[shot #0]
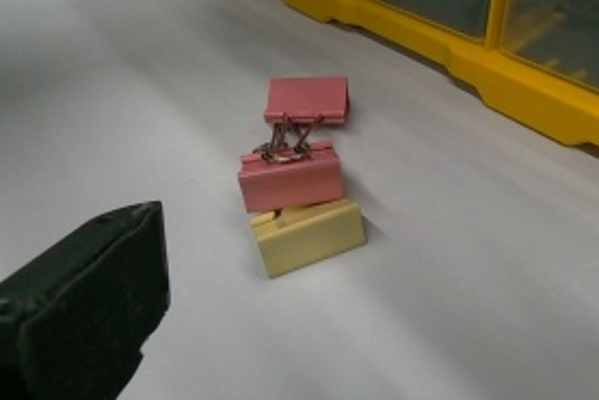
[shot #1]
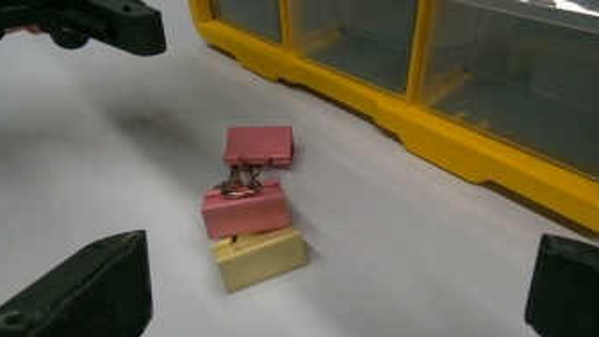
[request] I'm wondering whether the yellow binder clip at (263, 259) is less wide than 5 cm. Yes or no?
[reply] yes
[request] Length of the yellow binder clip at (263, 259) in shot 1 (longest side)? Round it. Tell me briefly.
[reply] Around 4 cm, longest side.
